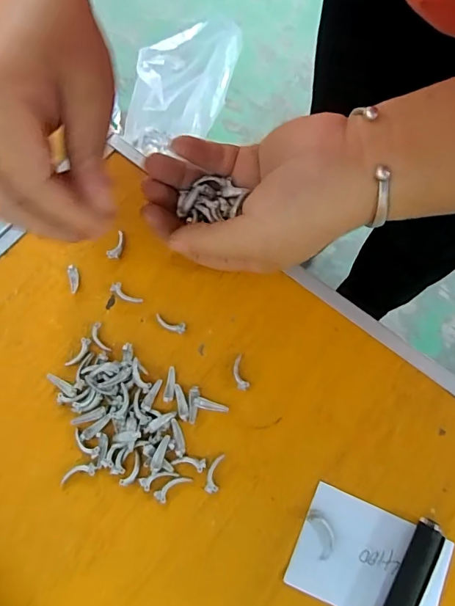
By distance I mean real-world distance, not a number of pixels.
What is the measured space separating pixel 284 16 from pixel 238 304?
1247 millimetres

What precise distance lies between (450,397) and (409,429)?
29mm

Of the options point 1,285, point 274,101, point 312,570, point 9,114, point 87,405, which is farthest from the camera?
point 274,101

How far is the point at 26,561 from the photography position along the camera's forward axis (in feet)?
0.735

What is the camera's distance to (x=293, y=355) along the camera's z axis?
0.824 ft

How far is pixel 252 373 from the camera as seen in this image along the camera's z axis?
25.0cm

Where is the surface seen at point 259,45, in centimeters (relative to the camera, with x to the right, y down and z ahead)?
(8.9, -71.4, 118.2)

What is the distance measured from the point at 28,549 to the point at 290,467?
0.146 metres

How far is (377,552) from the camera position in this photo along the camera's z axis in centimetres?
21.8

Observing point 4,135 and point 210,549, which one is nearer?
point 4,135

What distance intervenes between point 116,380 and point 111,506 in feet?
0.221

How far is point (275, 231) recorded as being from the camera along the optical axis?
0.197m

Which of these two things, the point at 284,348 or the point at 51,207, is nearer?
the point at 51,207

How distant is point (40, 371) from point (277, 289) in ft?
0.494

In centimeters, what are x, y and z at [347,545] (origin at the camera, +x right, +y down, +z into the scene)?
(6.2, 12.5, 22.0)

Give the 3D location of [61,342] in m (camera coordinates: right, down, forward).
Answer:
(-0.102, 0.024, 0.260)

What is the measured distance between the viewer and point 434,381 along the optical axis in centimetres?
24.3

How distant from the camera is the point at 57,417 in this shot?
0.809 feet

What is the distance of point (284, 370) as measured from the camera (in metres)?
0.249

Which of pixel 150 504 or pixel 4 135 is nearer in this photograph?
pixel 4 135

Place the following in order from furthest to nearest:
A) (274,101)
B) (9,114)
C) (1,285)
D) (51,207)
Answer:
(274,101), (1,285), (51,207), (9,114)

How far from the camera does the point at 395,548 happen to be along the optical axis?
0.217m
